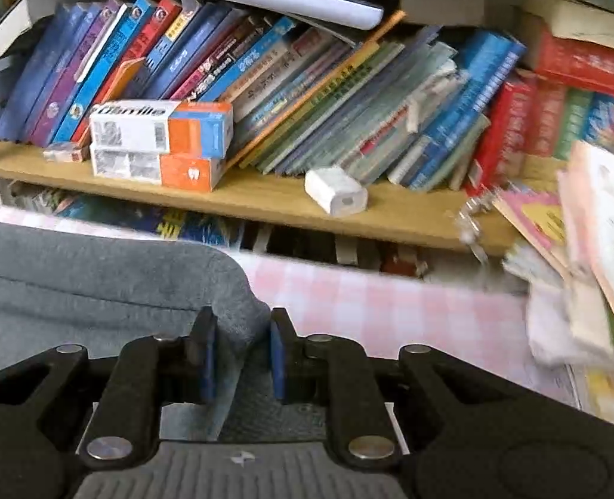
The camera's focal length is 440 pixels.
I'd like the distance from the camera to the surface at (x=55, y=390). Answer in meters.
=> Depth: 0.066 meters.
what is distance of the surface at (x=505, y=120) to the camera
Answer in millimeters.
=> Roughly 409 millimeters from the viewpoint.
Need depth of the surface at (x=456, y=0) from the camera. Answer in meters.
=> I'd estimate 0.413 meters.
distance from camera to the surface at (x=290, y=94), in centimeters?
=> Depth: 43.9 centimeters.
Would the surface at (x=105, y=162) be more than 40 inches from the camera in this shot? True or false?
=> false
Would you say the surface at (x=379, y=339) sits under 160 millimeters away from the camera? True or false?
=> false
